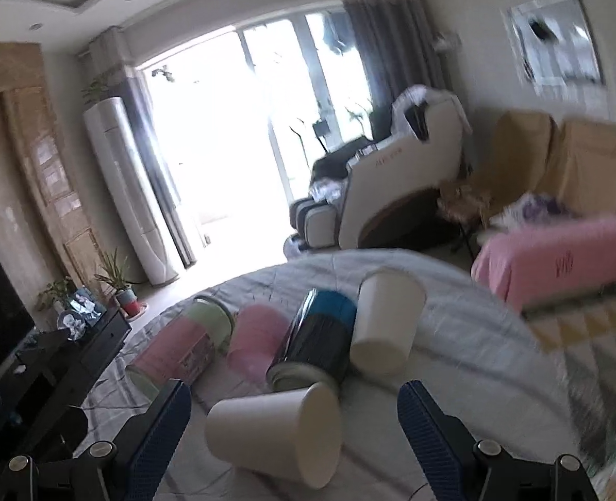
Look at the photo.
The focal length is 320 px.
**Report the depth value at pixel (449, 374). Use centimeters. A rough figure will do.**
25 centimeters, roughly.

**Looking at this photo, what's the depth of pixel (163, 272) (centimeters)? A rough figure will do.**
Its depth is about 258 centimeters.

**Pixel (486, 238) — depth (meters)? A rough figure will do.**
Roughly 1.20 meters from the viewpoint.

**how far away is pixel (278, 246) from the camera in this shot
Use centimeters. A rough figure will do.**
It's 264 centimeters away.

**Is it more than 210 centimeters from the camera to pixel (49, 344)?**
no

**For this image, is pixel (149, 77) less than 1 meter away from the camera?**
no

